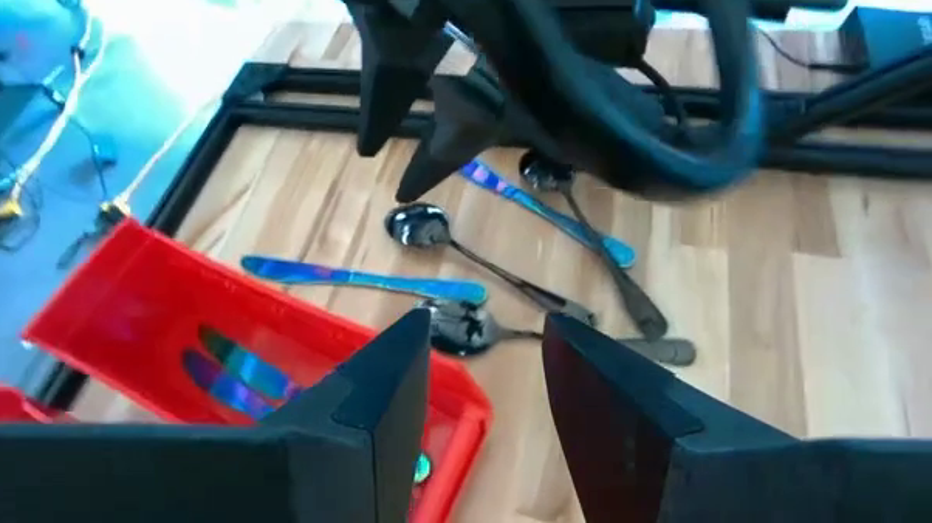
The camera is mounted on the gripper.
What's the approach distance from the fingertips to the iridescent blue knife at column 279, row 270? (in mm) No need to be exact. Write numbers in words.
three hundred nineteen millimetres
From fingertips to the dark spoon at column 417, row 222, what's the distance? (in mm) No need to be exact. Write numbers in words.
three hundred thirty-five millimetres
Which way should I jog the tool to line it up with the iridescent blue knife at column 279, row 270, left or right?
left
